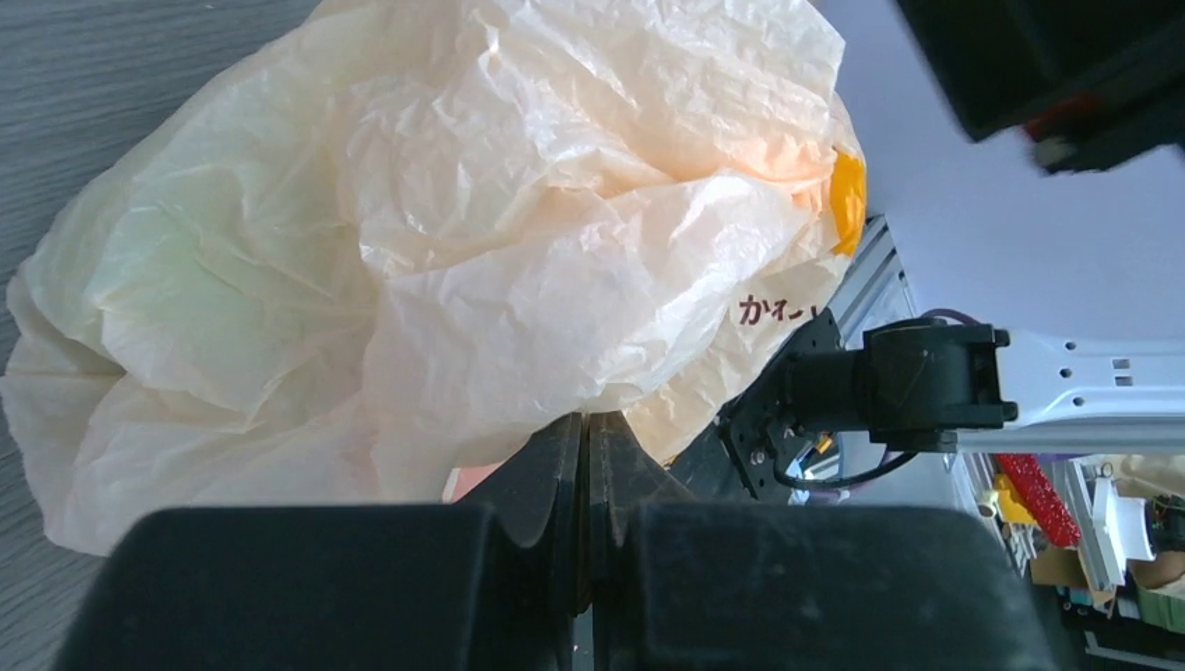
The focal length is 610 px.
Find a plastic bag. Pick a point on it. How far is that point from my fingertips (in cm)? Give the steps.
Where the fingertips would meet: pixel (579, 411), depth ~ 14.9 cm
Plastic bag: pixel (425, 245), depth ~ 13.6 cm
Ahead = object depth - fingertip depth = 13.6 - 14.9 = -1.3 cm
Right of the fingertips ~ -3.4 cm
Down from the fingertips ~ -3.9 cm
Total distance = sqrt(ahead**2 + right**2 + down**2) = sqrt((-1.3)**2 + (-3.4)**2 + (-3.9)**2) = 5.3 cm
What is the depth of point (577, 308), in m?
0.123
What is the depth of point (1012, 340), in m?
0.379
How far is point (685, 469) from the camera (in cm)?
39.9
